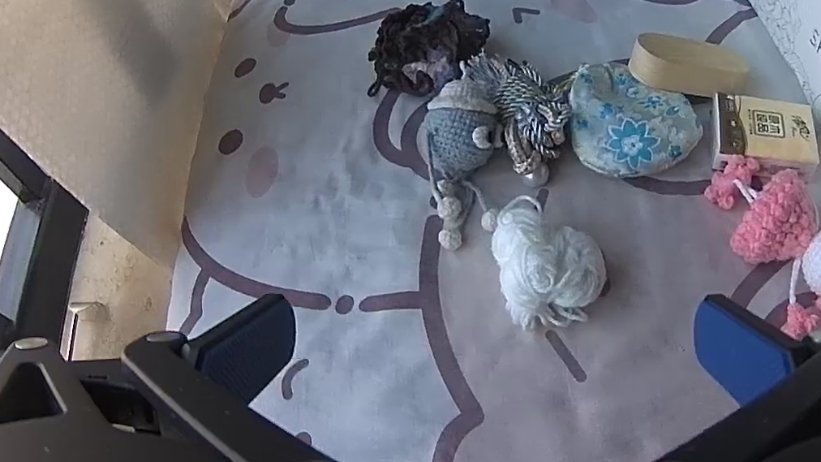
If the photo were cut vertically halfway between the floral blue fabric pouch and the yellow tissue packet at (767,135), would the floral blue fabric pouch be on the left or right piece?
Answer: Left.
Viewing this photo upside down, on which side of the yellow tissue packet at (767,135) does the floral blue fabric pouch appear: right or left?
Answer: Right.
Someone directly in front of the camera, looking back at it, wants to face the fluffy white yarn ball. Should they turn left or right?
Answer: Left.
